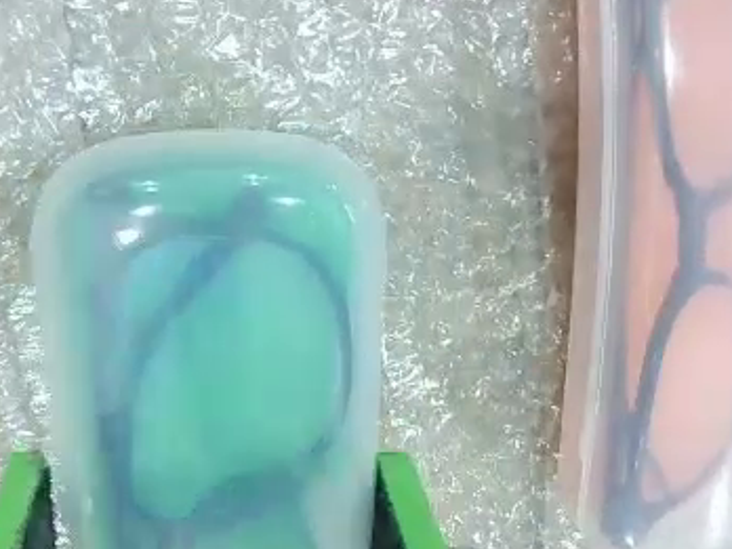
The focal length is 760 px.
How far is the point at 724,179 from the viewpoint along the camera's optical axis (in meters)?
0.16

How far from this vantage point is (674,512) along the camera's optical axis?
17.5 centimetres

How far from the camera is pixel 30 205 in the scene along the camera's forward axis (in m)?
0.15

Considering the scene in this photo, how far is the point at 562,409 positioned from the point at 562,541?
40 millimetres

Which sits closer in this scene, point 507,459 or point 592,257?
point 592,257

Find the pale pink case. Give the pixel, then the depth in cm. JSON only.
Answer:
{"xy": [693, 200], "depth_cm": 15.7}

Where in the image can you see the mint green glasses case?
(213,411)

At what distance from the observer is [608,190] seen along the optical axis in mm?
153

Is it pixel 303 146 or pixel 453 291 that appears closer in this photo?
pixel 303 146

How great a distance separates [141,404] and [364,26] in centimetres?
8.8

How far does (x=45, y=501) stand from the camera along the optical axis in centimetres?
12.6

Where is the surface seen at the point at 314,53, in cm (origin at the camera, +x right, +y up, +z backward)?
(-1.0, 4.5, -15.2)

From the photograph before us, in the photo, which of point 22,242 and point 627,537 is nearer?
point 22,242

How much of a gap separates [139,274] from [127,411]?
0.083 feet

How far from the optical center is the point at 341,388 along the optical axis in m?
0.14

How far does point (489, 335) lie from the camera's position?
0.17 metres

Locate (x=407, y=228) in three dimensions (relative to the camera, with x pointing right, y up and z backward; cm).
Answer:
(0.9, 1.0, -16.4)

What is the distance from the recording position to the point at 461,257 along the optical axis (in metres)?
0.17

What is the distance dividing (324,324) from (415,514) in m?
0.04
